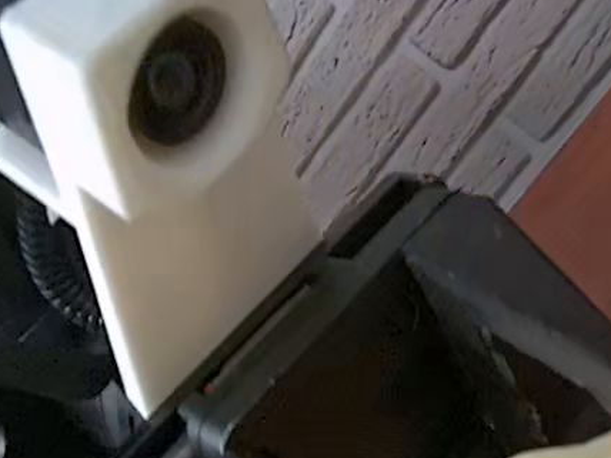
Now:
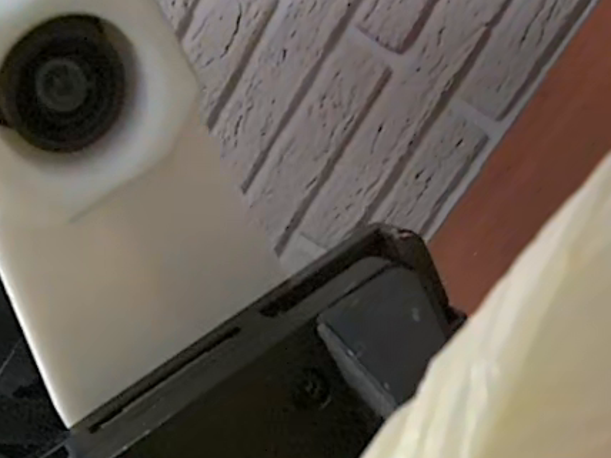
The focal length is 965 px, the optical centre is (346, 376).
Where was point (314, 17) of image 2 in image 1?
[369, 28]
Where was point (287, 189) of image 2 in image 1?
[328, 195]
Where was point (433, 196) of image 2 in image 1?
hidden
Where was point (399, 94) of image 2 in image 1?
[446, 110]
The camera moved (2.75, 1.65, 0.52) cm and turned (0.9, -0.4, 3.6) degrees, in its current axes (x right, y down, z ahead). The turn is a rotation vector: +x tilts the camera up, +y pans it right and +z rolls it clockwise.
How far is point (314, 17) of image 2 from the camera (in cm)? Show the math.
Match in image 1: (369, 28)
Lens distortion: small, but non-square pixels can throw off triangulation
Depth by eye ~ 66.3 cm
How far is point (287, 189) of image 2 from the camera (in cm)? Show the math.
Match in image 1: (328, 195)
Lens distortion: small, but non-square pixels can throw off triangulation
Depth by eye ~ 72.8 cm
